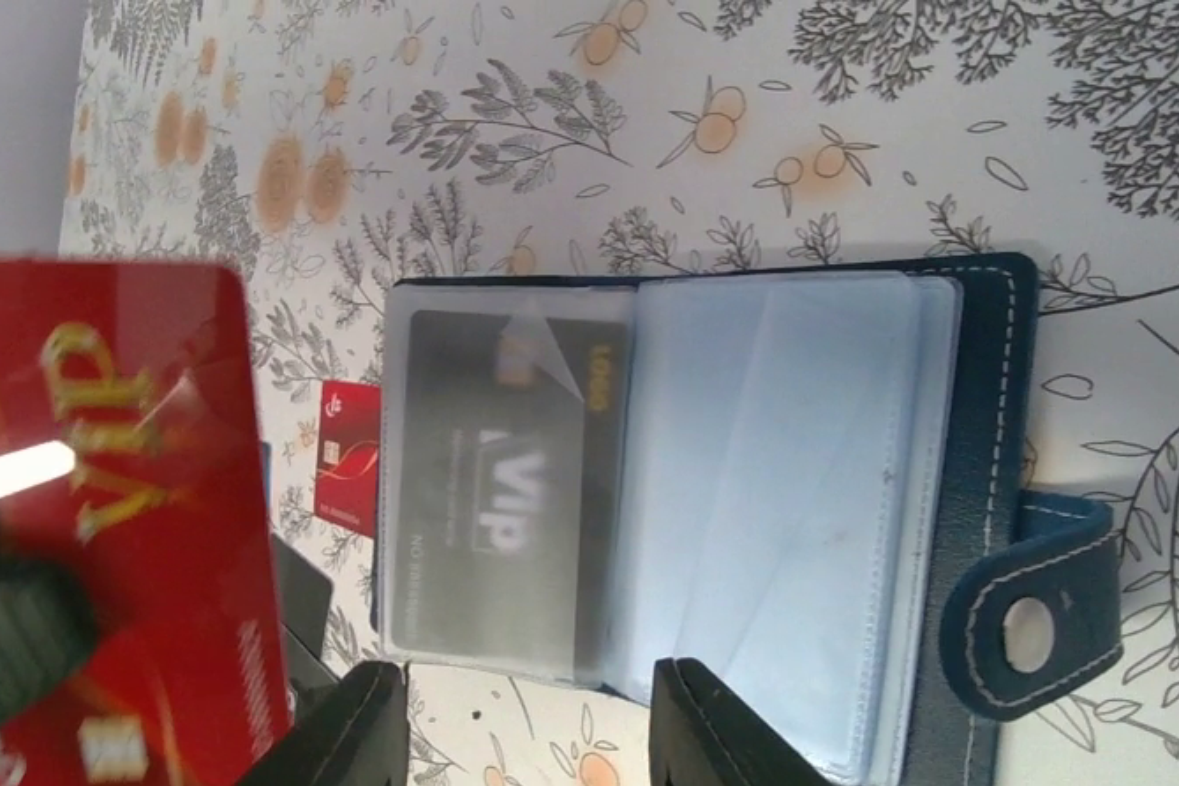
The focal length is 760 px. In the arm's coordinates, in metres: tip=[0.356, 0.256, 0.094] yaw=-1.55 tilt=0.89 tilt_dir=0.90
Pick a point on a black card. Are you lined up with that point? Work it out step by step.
Black card: pixel (511, 409)
Where the gripper would land if lowered vertically: (804, 622)
Error right in the picture ≈ -0.064 m
Error up in the picture ≈ 0.045 m
Picture right, in the arm's axes = (cos(yaw), sin(yaw)) = (cos(-1.55), sin(-1.55)) = (0.021, -1.000)
Picture up, in the arm's axes = (-sin(yaw), cos(yaw)) = (1.000, 0.021)
Move = error right · picture right + error up · picture up = -0.064 · (0.021, -1.000) + 0.045 · (1.000, 0.021) = (0.044, 0.065) m
Target = tip + move = (0.356, 0.256) + (0.044, 0.065) = (0.400, 0.321) m
Length of the move = √(0.044² + 0.065²) = 0.078 m
Lined up (within 0.02 m)? 0.078 ≥ 0.02, so no
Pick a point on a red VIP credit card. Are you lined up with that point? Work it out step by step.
Red VIP credit card: pixel (346, 492)
Where the gripper would land if lowered vertically: (804, 622)
Error right in the picture ≈ -0.181 m
Error up in the picture ≈ 0.025 m
Picture right, in the arm's axes = (cos(yaw), sin(yaw)) = (cos(-1.55), sin(-1.55)) = (0.021, -1.000)
Picture up, in the arm's axes = (-sin(yaw), cos(yaw)) = (1.000, 0.021)
Move = error right · picture right + error up · picture up = -0.181 · (0.021, -1.000) + 0.025 · (1.000, 0.021) = (0.021, 0.182) m
Target = tip + move = (0.356, 0.256) + (0.021, 0.182) = (0.377, 0.438) m
Length of the move = √(0.021² + 0.182²) = 0.183 m
Lined up (within 0.02 m)? 0.183 ≥ 0.02, so no
